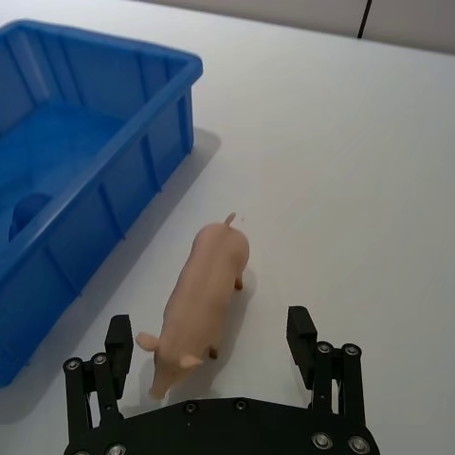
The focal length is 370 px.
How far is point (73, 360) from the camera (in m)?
0.146
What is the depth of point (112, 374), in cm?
14.3
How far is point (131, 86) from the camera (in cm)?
29.6
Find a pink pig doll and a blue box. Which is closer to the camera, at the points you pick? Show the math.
Pink pig doll: at (202, 284), depth ≈ 17.5 cm
Blue box: at (182, 65), depth ≈ 25.8 cm
Depths: 17.5 < 25.8
Closer to the camera: pink pig doll
